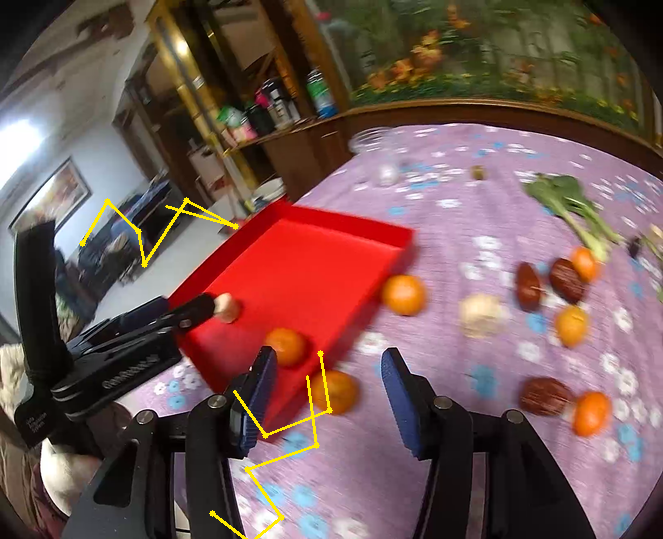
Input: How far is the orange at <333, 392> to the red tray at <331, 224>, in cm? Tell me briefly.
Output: Just about 21.9 cm.
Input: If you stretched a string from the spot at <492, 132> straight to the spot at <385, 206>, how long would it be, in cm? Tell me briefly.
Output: Roughly 39.8 cm.
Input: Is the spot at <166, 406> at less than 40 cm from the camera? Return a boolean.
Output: true
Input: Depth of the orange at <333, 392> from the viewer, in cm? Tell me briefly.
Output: Depth: 16.5 cm.
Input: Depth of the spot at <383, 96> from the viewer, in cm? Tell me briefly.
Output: About 106.5 cm from the camera.
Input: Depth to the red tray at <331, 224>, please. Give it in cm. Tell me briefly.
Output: Close to 32.2 cm.
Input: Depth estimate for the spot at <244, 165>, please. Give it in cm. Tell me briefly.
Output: Close to 189.4 cm.
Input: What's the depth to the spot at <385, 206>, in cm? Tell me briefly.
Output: 34.8 cm.
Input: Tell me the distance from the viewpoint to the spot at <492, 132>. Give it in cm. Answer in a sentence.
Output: That's 42.3 cm.
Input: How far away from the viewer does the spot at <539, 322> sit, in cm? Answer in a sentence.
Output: The spot at <539, 322> sits about 15.8 cm away.
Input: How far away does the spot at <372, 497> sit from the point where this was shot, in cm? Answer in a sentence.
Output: I'd say 12.3 cm.
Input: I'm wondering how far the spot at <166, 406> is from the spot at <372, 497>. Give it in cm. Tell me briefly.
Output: Looks like 23.6 cm.
